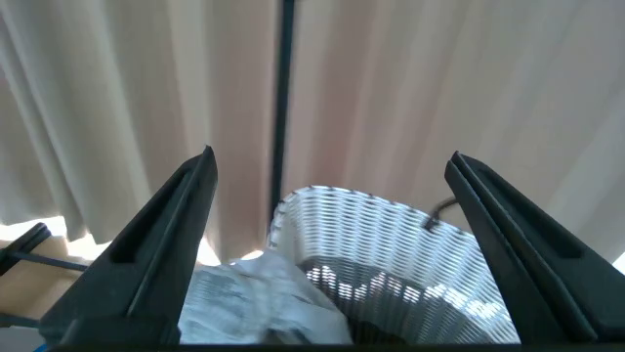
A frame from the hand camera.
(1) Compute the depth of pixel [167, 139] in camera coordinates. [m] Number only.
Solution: 0.69
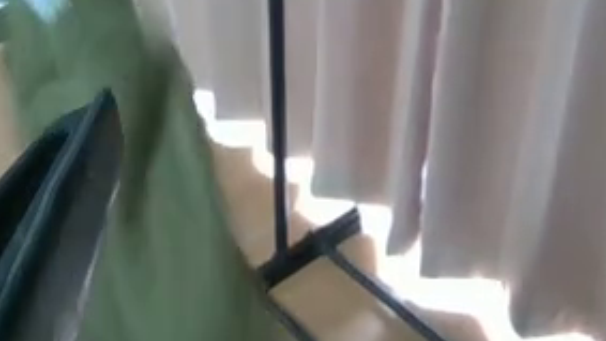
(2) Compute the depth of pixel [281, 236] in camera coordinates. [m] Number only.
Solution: 1.24
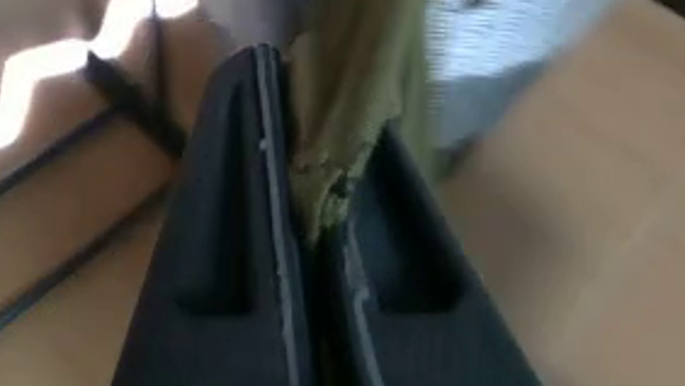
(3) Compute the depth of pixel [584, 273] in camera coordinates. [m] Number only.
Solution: 1.14
